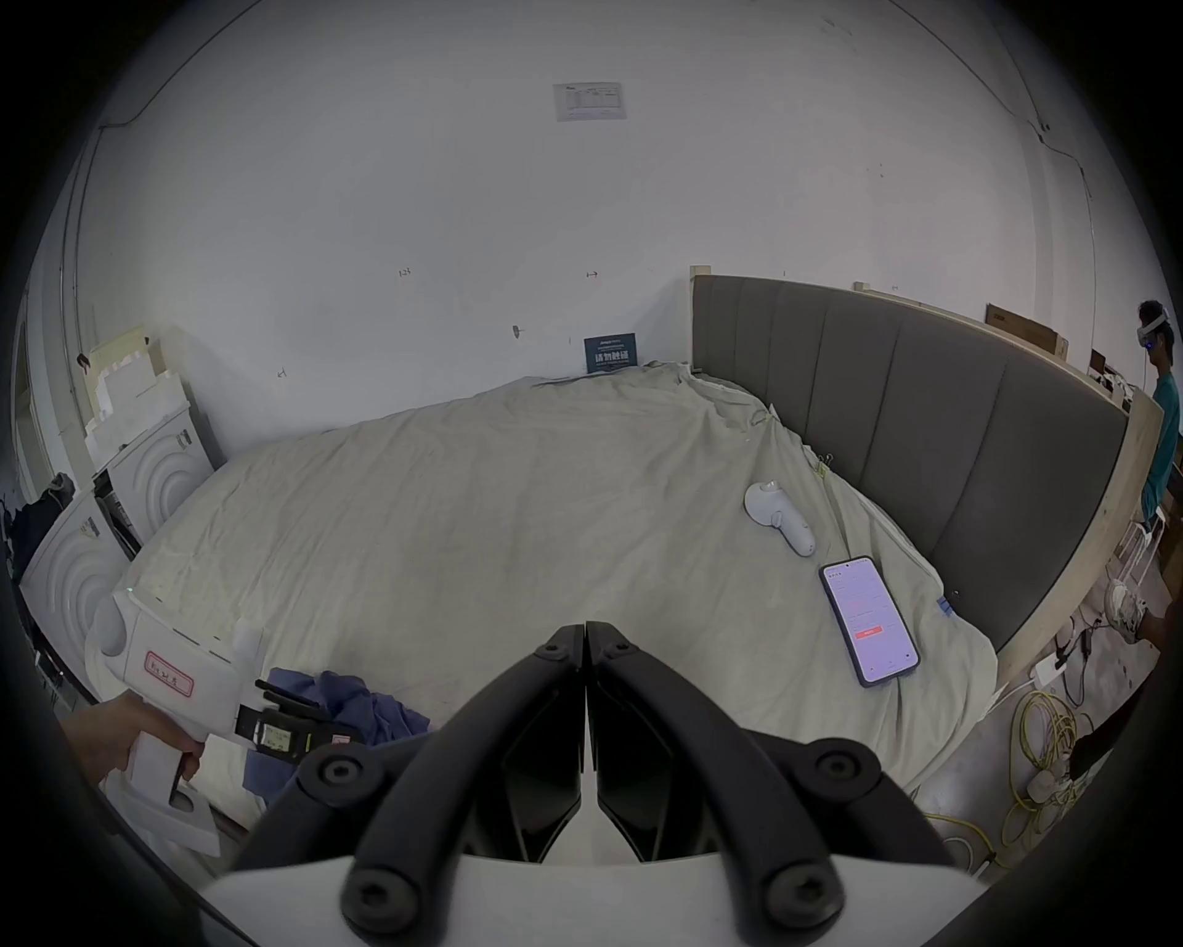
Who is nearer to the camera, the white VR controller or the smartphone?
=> the smartphone
